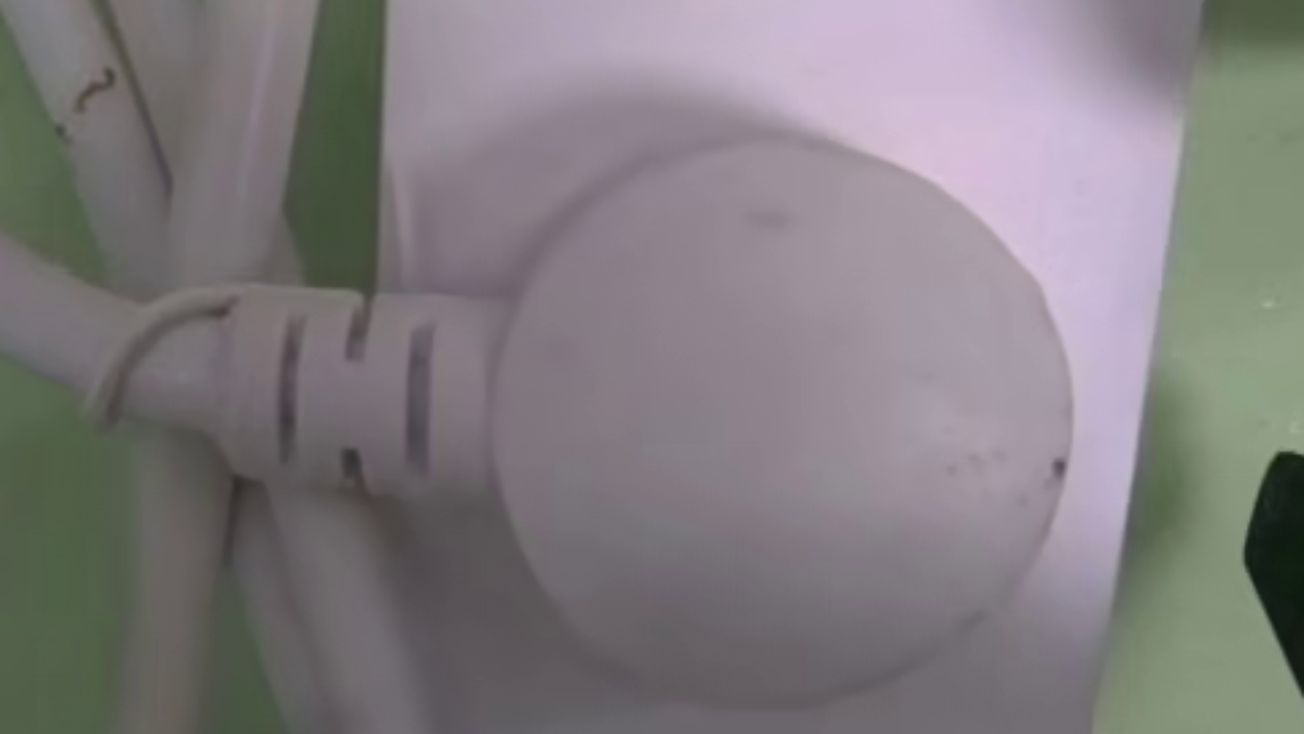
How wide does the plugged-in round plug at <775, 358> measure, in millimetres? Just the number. 31
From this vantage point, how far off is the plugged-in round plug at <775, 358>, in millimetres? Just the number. 92
